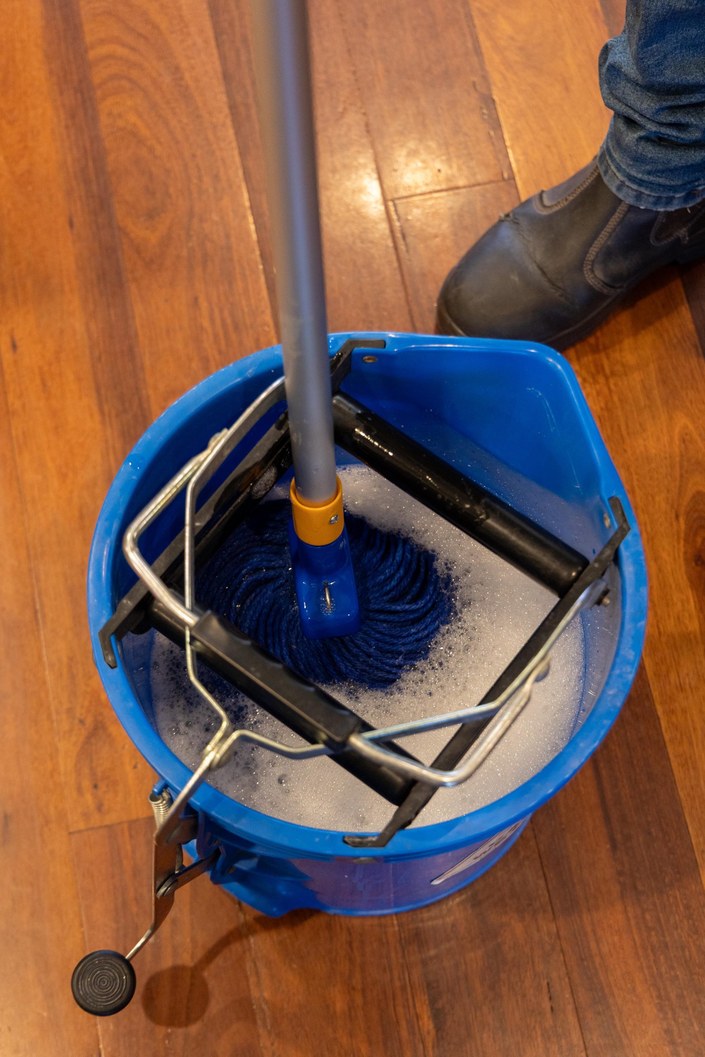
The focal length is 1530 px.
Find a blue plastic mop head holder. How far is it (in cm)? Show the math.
Pixel: (324, 586)
Endpoints: (292, 518), (335, 634)
Apparent size = sqrt((335 - 292)^2 + (634 - 518)^2) = 124 px
True size ≈ 7.6 cm
Distance from the camera = focal length * true size / apparent size = 1530 * 7.6 / 124 = 93.8 cm
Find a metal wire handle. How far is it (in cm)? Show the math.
Pixel: (368, 738)
Endpoints: (140, 514), (486, 755)
Apparent size = sqrt((486 - 140)^2 + (755 - 514)^2) = 422 px
True size ≈ 20.7 cm
Distance from the camera = focal length * true size / apparent size = 1530 * 20.7 / 422 = 75.0 cm
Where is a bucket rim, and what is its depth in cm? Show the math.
Pixel: (418, 834)
Endpoints: (88, 580), (633, 678)
Apparent size = sqrt((633 - 88)^2 + (678 - 580)^2) = 554 px
True size ≈ 30.0 cm
Distance from the camera = focal length * true size / apparent size = 1530 * 30.0 / 554 = 82.9 cm
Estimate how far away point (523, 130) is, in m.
1.257
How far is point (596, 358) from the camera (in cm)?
119.8
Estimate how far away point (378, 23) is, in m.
1.287
